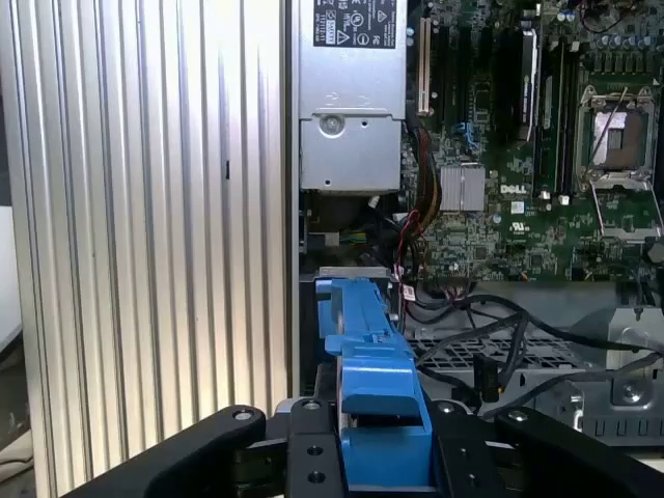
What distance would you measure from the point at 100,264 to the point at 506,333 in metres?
0.451

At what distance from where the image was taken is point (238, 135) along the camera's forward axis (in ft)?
1.435

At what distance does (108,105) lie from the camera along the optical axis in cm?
42.8

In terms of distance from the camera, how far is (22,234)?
0.457 meters

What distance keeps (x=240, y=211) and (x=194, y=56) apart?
167 millimetres

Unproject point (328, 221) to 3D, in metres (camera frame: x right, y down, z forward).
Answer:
(-0.003, -0.027, 0.330)

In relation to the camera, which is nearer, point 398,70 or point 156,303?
point 398,70

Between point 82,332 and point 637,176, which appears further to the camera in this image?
point 82,332

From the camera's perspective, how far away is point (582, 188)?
16.39 inches

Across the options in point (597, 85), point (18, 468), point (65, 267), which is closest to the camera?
point (597, 85)

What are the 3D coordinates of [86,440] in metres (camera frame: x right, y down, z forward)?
(-0.279, 0.211, 0.462)

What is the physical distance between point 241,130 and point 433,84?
7.96 inches

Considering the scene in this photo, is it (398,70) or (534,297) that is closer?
(398,70)

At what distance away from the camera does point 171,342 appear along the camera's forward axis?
0.454m

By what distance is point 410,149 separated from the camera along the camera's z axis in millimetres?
385

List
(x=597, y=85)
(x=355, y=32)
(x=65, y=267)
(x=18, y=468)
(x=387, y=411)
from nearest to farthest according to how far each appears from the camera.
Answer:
1. (x=387, y=411)
2. (x=355, y=32)
3. (x=597, y=85)
4. (x=65, y=267)
5. (x=18, y=468)

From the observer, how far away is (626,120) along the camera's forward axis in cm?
40.9

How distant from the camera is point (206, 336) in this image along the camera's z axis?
455mm

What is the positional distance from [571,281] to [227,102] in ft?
1.359

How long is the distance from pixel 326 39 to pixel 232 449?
241mm

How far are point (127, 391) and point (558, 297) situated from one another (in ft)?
1.597

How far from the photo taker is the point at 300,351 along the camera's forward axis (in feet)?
0.947

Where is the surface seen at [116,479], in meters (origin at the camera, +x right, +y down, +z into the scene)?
(-0.042, 0.044, 0.080)
